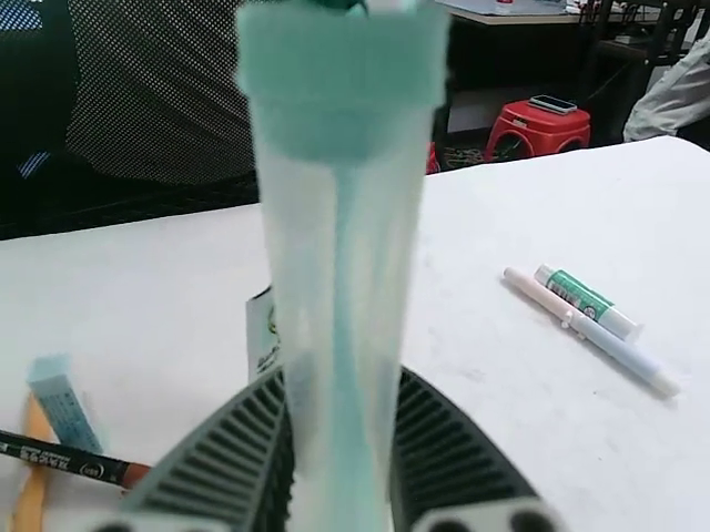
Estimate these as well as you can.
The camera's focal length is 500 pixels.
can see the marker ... yes
